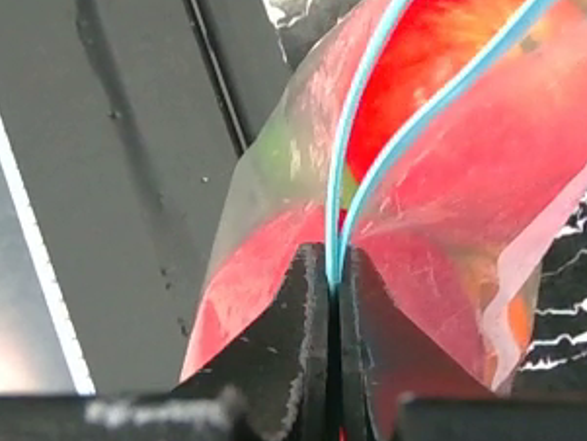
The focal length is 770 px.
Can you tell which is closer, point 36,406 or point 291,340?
point 36,406

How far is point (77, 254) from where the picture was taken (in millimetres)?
424

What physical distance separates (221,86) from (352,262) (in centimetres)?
29.4

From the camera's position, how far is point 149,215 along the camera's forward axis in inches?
16.35

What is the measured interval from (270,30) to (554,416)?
0.384 metres

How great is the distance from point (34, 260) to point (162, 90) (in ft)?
0.385

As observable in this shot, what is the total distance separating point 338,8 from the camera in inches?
15.38

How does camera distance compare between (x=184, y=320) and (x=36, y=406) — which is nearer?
(x=36, y=406)

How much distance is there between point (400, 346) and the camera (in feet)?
0.305

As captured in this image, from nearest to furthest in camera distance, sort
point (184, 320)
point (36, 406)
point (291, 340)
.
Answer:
point (36, 406) → point (291, 340) → point (184, 320)

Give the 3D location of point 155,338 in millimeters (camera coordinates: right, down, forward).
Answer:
(-73, 62, 419)

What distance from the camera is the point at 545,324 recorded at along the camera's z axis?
38.3 centimetres

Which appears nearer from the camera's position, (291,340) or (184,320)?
(291,340)

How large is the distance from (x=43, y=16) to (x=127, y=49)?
5.1 cm

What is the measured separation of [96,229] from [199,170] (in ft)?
0.215

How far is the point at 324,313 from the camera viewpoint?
108mm

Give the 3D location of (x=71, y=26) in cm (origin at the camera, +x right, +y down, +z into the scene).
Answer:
(-12.1, -10.6, 41.6)

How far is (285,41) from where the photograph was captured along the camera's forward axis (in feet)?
1.304

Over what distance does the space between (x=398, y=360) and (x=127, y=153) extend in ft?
1.133

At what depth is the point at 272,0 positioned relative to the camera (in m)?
0.397

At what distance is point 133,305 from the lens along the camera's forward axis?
16.55 inches

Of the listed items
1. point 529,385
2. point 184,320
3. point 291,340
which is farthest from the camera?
point 184,320

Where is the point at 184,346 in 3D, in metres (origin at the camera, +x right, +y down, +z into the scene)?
(-0.057, 0.066, 0.416)
